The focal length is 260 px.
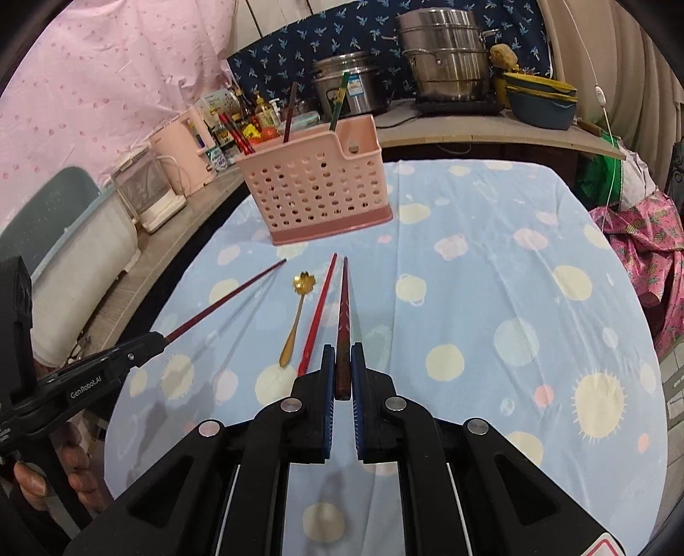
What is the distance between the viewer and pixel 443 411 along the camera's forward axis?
0.586ft

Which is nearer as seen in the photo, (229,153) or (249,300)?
(249,300)

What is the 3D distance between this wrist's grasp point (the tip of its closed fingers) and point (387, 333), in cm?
11.9

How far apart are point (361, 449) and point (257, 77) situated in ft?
4.704

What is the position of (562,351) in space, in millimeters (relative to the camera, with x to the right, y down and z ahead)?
(195, 57, 171)

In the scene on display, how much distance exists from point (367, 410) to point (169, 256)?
0.491 metres

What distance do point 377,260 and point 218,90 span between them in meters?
1.273

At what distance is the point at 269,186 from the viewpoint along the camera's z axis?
32.1 cm

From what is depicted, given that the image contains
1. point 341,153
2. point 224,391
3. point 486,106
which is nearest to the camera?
point 224,391

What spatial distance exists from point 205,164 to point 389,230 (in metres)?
0.647

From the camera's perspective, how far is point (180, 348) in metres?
0.298

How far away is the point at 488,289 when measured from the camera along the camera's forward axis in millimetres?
239

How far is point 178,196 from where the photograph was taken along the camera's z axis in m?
0.616

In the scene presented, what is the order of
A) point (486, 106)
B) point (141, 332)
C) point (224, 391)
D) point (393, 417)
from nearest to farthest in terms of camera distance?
point (393, 417) → point (224, 391) → point (141, 332) → point (486, 106)

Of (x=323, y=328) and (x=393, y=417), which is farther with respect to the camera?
(x=323, y=328)

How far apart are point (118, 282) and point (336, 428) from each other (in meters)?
0.554

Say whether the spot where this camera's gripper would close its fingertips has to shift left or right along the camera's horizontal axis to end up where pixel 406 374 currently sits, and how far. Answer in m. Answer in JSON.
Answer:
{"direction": "right", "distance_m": 0.051}

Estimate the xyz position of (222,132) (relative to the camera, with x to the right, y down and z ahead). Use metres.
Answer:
(-0.482, -0.614, 0.843)

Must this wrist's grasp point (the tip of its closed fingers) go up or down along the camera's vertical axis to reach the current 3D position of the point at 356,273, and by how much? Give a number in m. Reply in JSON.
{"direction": "up", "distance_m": 0.053}

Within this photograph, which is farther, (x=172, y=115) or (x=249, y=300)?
(x=172, y=115)

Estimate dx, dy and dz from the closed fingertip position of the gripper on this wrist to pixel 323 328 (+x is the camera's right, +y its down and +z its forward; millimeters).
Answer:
(-22, 5, 136)

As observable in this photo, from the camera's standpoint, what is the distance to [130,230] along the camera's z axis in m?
0.422

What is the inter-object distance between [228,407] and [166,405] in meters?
0.101

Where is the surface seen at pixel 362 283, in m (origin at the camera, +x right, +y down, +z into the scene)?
(0.020, -0.004, 0.291)

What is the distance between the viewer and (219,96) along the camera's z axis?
35.51 inches

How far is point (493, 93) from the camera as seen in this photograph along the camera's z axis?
0.617 m

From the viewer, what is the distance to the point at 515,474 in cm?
4.6
